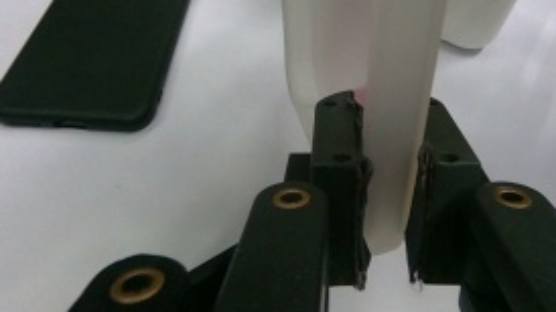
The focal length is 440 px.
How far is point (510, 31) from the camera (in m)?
0.307
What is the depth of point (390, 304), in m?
0.179
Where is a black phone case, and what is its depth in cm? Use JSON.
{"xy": [96, 37], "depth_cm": 24.1}
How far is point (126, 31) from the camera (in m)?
0.247
